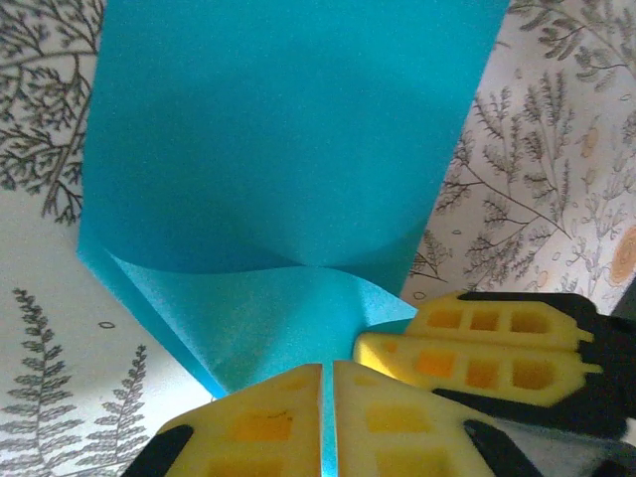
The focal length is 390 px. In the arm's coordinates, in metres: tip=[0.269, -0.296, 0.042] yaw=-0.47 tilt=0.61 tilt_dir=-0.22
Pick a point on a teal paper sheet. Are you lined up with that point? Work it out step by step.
Teal paper sheet: pixel (272, 138)
Spot straight below the gripper: (282, 337)
Gap right in the image ≈ 0.001 m
Gap up in the image ≈ 0.056 m
Image right, in the arm's axes = (cos(yaw), sin(yaw)) = (cos(-0.47), sin(-0.47)) = (0.892, -0.453)
Image up, in the arm's axes = (-sin(yaw), cos(yaw)) = (0.453, 0.892)
Move = gap right × image right + gap up × image up = 0.001 × (0.892, -0.453) + 0.056 × (0.453, 0.892) = (0.026, 0.049) m
Target = tip + move = (0.269, -0.296) + (0.026, 0.049) = (0.295, -0.247) m
Length of the move = √(0.026² + 0.049²) = 0.055 m
Lined up (within 0.02 m)? 0.055 ≥ 0.02, so no
